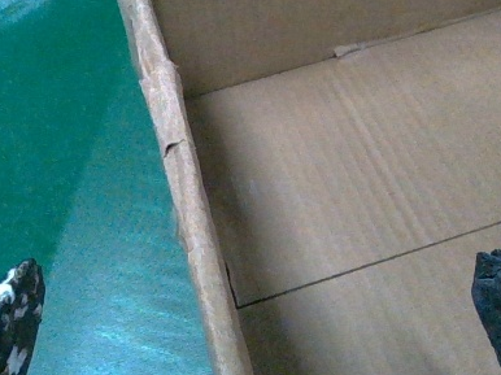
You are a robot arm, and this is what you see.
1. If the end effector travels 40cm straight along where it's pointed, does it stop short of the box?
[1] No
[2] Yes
[1]
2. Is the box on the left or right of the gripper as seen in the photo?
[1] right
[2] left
[1]
